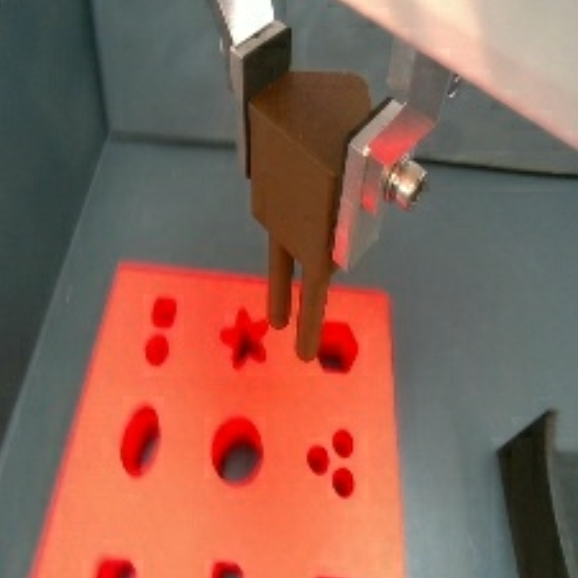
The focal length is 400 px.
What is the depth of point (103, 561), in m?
0.250
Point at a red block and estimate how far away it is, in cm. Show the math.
Location: (187, 374)
Edges: (72, 433), (395, 433)
Apparent size = 395 - 72 = 323 px
Real size: about 22.8 cm
Distance = focal length * real size / apparent size = 400 * 22.8 / 323 = 28.2 cm
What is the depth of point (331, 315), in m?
0.322
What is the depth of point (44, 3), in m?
0.384
